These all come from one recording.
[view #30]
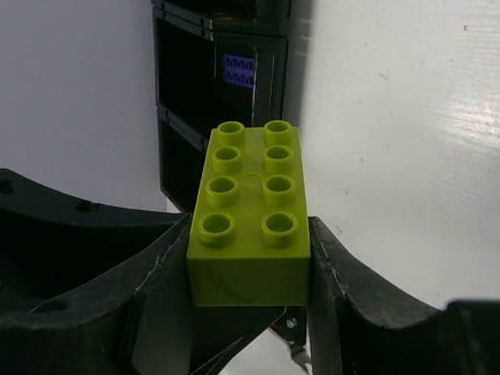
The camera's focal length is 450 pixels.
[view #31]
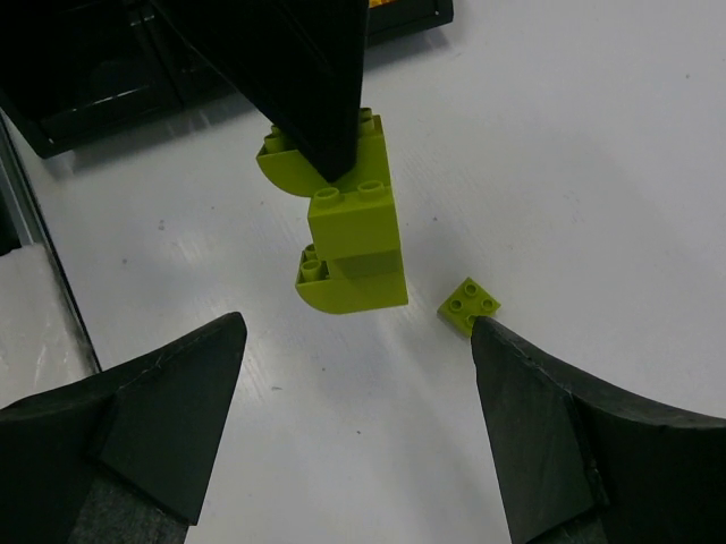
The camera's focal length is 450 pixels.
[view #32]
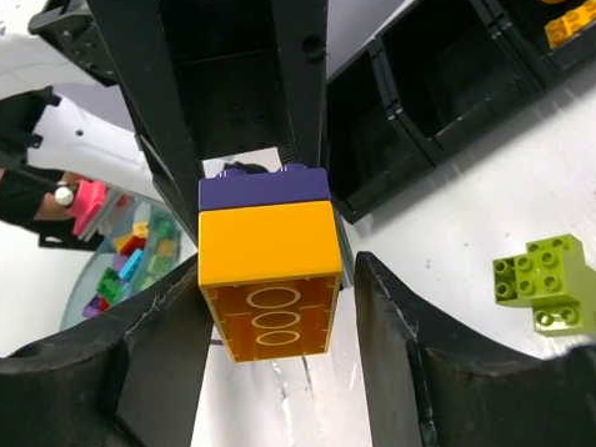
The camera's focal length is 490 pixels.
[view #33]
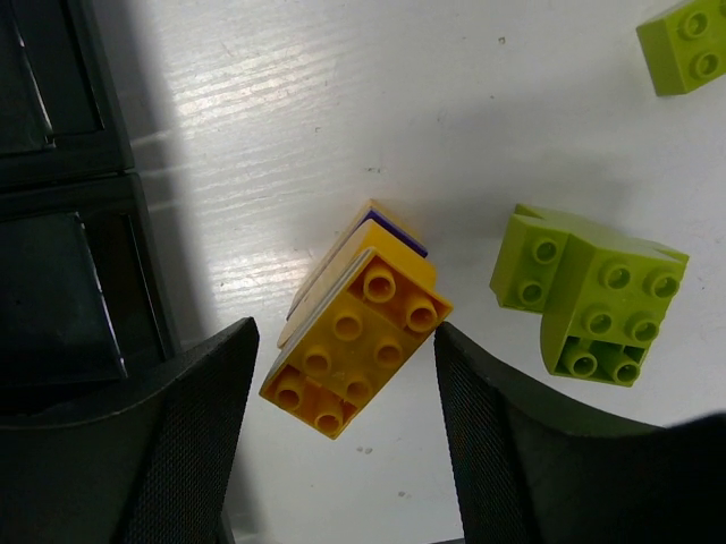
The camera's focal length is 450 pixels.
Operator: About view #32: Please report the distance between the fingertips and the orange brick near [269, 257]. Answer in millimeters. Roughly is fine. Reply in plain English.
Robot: Estimated at 41 mm.
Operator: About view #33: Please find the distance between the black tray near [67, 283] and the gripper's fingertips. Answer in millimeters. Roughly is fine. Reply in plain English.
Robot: The black tray near [67, 283] is 162 mm away.
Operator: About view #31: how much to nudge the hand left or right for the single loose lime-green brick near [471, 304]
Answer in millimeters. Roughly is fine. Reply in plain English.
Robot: 77 mm to the right, approximately.
